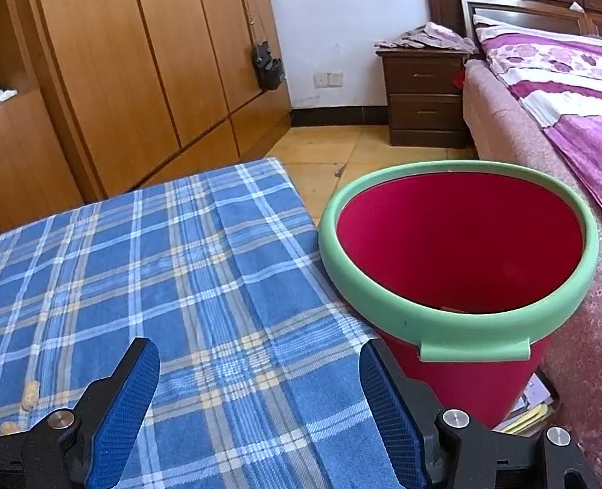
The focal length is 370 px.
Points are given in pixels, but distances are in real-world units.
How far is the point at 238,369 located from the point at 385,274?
0.251 m

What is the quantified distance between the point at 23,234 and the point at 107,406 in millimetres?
548

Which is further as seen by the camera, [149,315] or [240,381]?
[149,315]

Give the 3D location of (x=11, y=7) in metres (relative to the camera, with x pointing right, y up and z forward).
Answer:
(-0.729, 0.632, 0.599)

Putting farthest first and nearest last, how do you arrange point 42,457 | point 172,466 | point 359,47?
point 359,47
point 172,466
point 42,457

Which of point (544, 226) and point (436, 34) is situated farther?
point (436, 34)

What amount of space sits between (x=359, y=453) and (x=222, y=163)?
4.932 ft

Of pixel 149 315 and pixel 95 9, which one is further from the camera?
pixel 95 9

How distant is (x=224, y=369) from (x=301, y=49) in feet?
7.213

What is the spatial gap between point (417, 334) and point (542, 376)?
0.384 metres

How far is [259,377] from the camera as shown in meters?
0.231

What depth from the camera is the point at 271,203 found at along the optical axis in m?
0.423

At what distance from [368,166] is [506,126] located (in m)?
0.894

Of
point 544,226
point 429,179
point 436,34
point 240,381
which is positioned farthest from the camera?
point 436,34

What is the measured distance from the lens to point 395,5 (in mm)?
1725

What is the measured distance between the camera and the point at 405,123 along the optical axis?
180.6cm

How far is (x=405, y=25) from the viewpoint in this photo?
5.850 ft

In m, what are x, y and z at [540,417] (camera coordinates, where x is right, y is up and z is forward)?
(0.322, -0.223, 0.379)

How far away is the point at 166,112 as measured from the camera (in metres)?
1.172

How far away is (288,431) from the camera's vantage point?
197 millimetres

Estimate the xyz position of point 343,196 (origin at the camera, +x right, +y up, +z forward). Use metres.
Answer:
(0.040, 0.045, 0.349)

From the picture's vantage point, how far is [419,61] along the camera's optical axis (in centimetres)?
159.1

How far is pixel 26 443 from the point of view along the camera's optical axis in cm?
5.6
